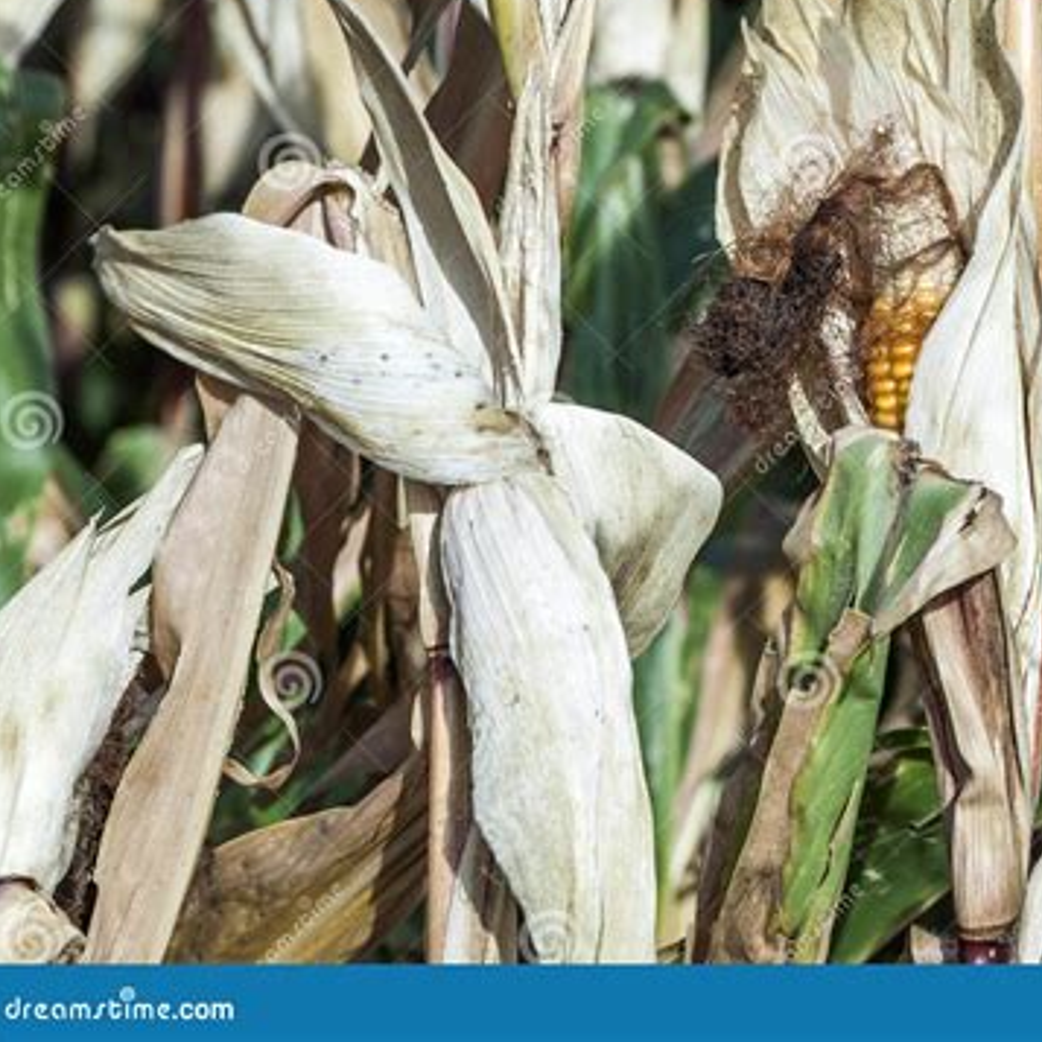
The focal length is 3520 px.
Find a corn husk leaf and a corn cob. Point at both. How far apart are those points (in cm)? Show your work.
Corn husk leaf: pixel (194, 684), depth ≈ 109.7 cm
Corn cob: pixel (900, 337), depth ≈ 109.3 cm
Gap across the image ≈ 24.5 cm
Depth gap = 109.7 - 109.3 = 0.4 cm
Total distance = sqrt(gap across the image^2 + depth gap^2) = sqrt(24.5^2 + 0.4^2) = 24.5 cm
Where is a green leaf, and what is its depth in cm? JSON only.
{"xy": [839, 582], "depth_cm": 105.3}
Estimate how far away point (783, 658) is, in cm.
105.0
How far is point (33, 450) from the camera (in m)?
1.402
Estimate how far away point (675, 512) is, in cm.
107.1
